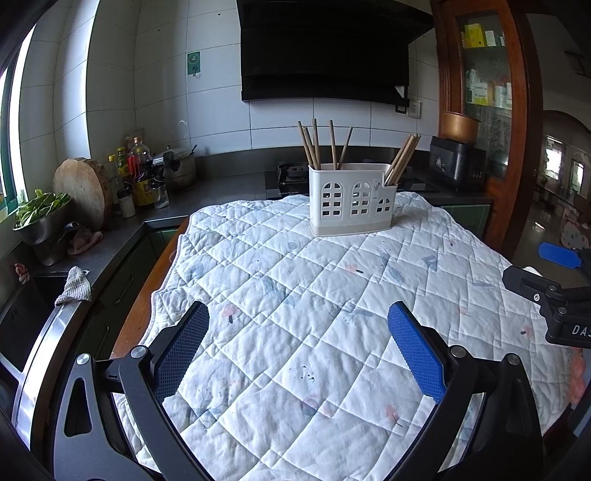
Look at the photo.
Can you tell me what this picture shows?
A wide-angle view of a kitchen where black robotic grippers with blue pads reach over a table covered by a white quilted cloth, with a white basket holding sticks at the far side.
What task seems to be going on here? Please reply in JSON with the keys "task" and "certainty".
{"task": "handling sticks and a white basket on a covered table", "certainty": "low"}
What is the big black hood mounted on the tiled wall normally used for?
Drawing away cooking smoke and steam
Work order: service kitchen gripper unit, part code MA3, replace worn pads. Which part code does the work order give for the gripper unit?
The work order gives the part code MA3.
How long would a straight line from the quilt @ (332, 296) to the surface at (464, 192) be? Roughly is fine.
around 97 centimetres
